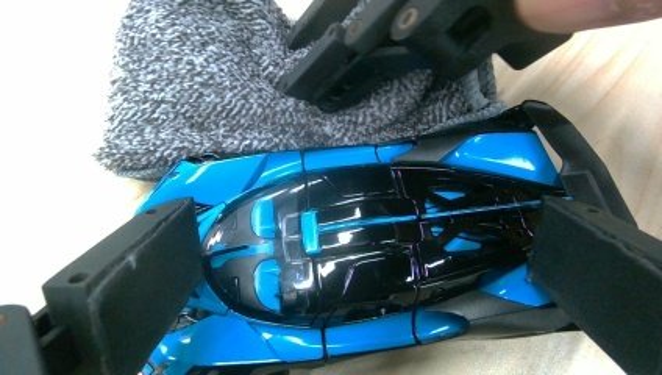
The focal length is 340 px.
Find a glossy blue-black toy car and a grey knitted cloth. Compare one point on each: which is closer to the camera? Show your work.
Glossy blue-black toy car: pixel (366, 238), depth ≈ 8.8 cm
Grey knitted cloth: pixel (203, 55), depth ≈ 11.3 cm
Depths: 8.8 < 11.3
Closer to the camera: glossy blue-black toy car
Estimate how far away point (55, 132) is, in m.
0.140
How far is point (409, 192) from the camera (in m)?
0.095
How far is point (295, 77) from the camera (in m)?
0.113
